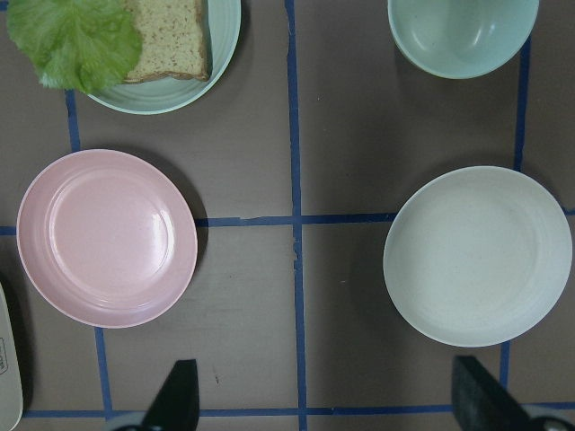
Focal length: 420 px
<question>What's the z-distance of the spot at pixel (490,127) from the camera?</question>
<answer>0.456 m</answer>
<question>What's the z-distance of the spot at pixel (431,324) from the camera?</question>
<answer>0.481 m</answer>
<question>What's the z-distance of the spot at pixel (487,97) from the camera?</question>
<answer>0.450 m</answer>
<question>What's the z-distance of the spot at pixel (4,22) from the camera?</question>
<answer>0.446 m</answer>
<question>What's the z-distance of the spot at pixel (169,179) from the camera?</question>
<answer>0.479 m</answer>
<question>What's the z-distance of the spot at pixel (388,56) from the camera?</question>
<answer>0.445 m</answer>
